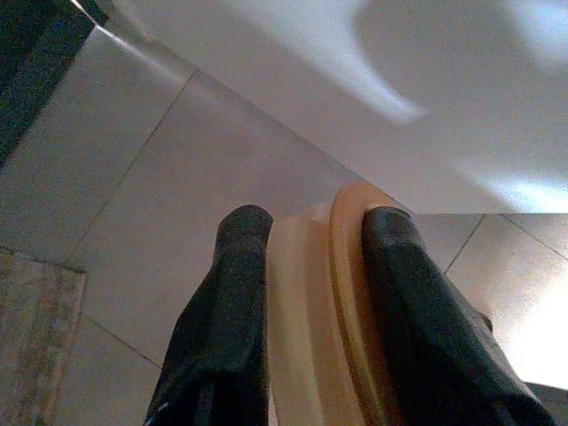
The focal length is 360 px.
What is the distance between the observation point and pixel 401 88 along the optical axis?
0.993ft

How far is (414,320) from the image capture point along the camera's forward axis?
0.058m

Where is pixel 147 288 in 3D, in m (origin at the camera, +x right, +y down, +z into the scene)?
(-0.259, 0.142, 0.670)

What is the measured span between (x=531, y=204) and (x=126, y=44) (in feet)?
2.281

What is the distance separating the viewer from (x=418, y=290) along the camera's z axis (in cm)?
6.2

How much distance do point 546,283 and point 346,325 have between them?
761 mm

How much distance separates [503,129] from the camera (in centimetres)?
26.5

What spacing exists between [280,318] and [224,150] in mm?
618

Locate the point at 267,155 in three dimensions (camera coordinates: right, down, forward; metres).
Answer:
(-0.036, -0.103, 0.660)

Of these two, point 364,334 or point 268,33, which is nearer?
point 364,334

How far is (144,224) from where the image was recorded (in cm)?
67.0

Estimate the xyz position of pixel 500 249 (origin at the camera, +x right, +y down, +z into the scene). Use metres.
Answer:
(0.393, 0.069, 0.661)

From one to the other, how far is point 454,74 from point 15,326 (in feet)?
2.653

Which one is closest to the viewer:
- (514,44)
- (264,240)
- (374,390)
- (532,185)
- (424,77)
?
(374,390)

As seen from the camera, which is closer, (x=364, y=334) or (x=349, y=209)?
(x=364, y=334)

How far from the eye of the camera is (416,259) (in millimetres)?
69

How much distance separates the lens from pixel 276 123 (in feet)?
2.160

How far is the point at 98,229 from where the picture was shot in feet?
2.199

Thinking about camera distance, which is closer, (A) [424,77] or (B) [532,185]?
(A) [424,77]

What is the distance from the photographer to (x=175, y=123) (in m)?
0.668

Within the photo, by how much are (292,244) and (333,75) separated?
1.022ft

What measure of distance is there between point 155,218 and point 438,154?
500 millimetres

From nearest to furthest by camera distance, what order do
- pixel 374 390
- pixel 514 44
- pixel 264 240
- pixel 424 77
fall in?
pixel 374 390
pixel 264 240
pixel 514 44
pixel 424 77
